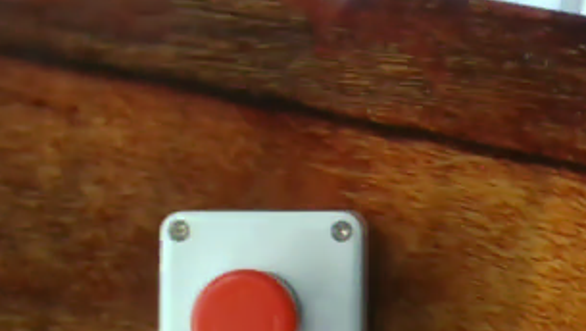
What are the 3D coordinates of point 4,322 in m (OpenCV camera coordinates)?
(-0.124, 0.068, 0.392)

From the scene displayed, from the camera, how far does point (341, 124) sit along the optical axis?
37.3 centimetres

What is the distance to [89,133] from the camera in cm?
39.0

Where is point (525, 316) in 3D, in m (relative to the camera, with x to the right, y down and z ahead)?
(0.098, 0.064, 0.357)

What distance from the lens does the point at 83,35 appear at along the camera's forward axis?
1.287 ft

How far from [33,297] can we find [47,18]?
0.12m

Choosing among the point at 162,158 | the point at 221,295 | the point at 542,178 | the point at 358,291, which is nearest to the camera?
the point at 221,295

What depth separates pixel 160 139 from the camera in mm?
385

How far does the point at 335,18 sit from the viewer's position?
0.38 m

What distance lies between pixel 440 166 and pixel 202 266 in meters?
0.12

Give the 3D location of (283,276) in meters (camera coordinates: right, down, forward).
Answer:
(-0.003, 0.039, 0.308)

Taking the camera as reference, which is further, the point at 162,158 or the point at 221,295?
the point at 162,158

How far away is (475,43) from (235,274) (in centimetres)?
15.4

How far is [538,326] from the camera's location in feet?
1.17

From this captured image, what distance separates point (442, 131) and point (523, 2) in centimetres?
6.5

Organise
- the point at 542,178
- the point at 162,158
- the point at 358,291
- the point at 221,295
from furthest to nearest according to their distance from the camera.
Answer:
1. the point at 162,158
2. the point at 542,178
3. the point at 358,291
4. the point at 221,295

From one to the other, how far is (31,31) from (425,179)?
182mm

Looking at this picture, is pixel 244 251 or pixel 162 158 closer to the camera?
pixel 244 251

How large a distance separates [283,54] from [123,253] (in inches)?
4.32

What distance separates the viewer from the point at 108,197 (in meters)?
0.39

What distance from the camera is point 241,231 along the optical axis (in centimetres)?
31.1

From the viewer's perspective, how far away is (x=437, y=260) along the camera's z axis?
1.196ft
